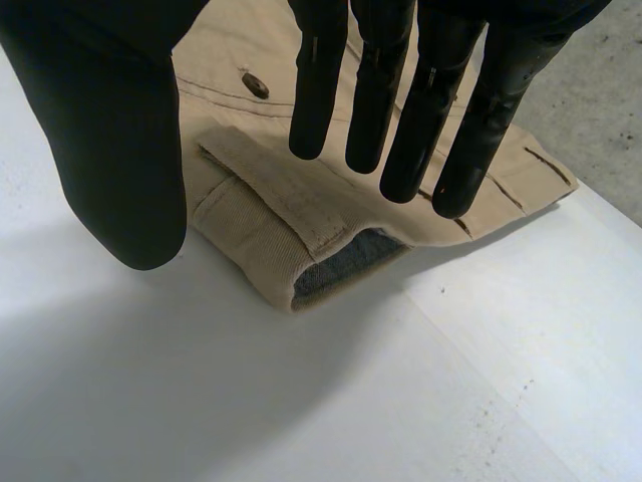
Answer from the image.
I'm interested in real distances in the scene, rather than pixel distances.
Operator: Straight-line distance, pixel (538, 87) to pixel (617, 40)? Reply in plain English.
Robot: The distance of pixel (538, 87) from pixel (617, 40) is about 10 cm.
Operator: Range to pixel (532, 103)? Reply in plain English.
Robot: The depth at pixel (532, 103) is 59 cm.
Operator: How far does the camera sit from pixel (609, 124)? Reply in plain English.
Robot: The distance from the camera to pixel (609, 124) is 54 cm.
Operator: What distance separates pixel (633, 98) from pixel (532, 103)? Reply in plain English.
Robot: The vector from pixel (633, 98) to pixel (532, 103) has a length of 12 cm.
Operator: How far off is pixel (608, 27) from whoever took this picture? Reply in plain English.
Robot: The distance between the camera and pixel (608, 27) comes out to 52 cm.
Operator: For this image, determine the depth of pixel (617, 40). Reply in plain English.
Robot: Relative to the camera, pixel (617, 40) sits at a depth of 52 cm.
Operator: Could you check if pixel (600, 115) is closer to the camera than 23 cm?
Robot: No.
